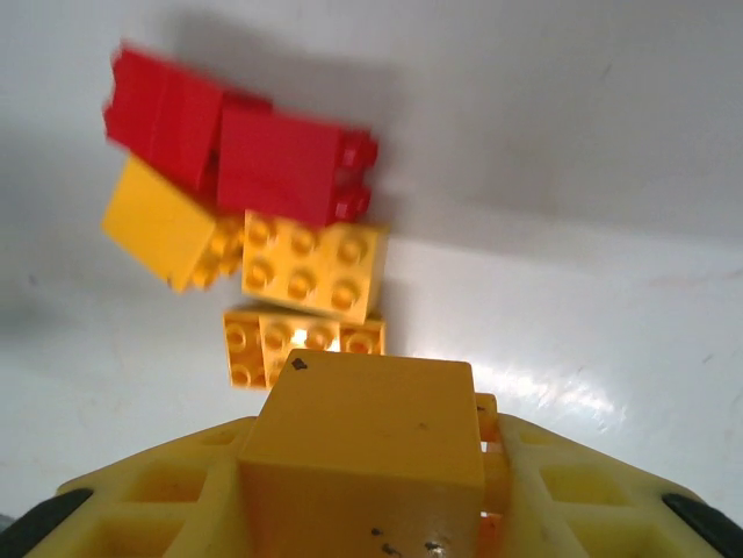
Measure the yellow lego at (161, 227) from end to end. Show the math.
Actual size: about 4.8 cm
Edges: (112, 199), (235, 271)
Size in the image = sqrt((235 - 112)^2 + (271 - 199)^2) = 143 px
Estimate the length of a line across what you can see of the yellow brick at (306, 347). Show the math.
Actual size: about 5.9 cm
Edges: (226, 347), (383, 347)
Size in the image = 383 - 226 = 157 px
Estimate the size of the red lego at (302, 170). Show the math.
Actual size: about 4.6 cm
Edges: (220, 156), (362, 180)
Size in the image = sqrt((362 - 220)^2 + (180 - 156)^2) = 144 px
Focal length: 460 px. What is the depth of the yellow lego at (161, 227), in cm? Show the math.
Distance from the camera = focal length * actual size / size in the image = 460 * 4.8 / 143 = 15.4 cm
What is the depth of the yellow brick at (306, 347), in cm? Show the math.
Distance from the camera = focal length * actual size / size in the image = 460 * 5.9 / 157 = 17.3 cm
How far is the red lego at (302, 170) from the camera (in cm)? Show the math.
Distance from the camera = focal length * actual size / size in the image = 460 * 4.6 / 144 = 14.7 cm
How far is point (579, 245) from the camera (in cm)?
14.8
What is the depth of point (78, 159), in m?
0.193
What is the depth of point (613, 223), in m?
0.144
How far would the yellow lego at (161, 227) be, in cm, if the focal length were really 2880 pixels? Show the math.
Distance from the camera = focal length * actual size / size in the image = 2880 * 4.8 / 143 = 96.7 cm
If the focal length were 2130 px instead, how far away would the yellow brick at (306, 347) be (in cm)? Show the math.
Distance from the camera = focal length * actual size / size in the image = 2130 * 5.9 / 157 = 80.0 cm
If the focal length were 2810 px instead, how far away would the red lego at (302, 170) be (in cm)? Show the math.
Distance from the camera = focal length * actual size / size in the image = 2810 * 4.6 / 144 = 89.8 cm
